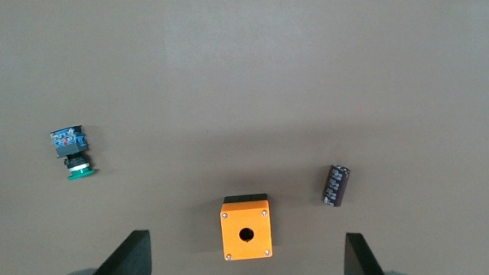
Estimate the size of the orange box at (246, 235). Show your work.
Real size ≈ 9.6 cm
Endpoints: (243, 195), (248, 258)
Size in the image = sqrt((248 - 243)^2 + (258 - 195)^2) = 63 px
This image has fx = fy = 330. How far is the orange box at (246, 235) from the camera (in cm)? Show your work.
Depth = focal length * real size / size in the image = 330 * 9.6 / 63 = 50.3 cm
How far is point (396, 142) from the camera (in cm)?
54.6
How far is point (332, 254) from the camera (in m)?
0.568
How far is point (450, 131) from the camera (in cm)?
54.8
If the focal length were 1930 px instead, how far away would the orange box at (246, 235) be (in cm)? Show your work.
Depth = focal length * real size / size in the image = 1930 * 9.6 / 63 = 294.1 cm
